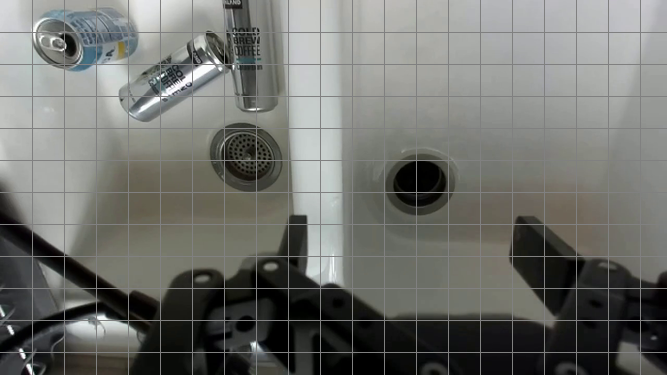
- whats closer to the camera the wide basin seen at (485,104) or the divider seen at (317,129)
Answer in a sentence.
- Weighing the wide basin seen at (485,104) against the divider seen at (317,129) for camera distance, the nearer is the divider.
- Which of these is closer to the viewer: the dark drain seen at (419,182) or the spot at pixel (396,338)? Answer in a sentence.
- Of the spot at pixel (396,338) and the dark drain seen at (419,182), the one nearer the lens is the spot at pixel (396,338).
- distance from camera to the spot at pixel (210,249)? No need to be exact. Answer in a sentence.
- From the lens, the spot at pixel (210,249) is about 59 centimeters away.
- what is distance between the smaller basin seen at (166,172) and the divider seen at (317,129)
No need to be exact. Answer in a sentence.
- The actual distance between the smaller basin seen at (166,172) and the divider seen at (317,129) is close to 36 centimeters.
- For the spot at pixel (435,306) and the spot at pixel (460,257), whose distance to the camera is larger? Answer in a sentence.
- Between the spot at pixel (435,306) and the spot at pixel (460,257), the greater distance from the camera belongs to the spot at pixel (460,257).
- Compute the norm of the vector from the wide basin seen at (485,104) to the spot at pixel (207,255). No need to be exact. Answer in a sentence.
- In the real scene, the wide basin seen at (485,104) and the spot at pixel (207,255) are separated by 48 centimeters, point to point.
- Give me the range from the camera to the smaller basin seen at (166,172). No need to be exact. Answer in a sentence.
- The range from the camera to the smaller basin seen at (166,172) is 62 centimeters.
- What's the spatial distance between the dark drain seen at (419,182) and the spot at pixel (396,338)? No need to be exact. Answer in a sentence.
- Measured in 3D, the distance from the dark drain seen at (419,182) to the spot at pixel (396,338) is 60 centimeters.
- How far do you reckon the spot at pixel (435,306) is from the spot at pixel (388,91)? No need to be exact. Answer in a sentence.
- From the spot at pixel (435,306) to the spot at pixel (388,91) it is 33 centimeters.
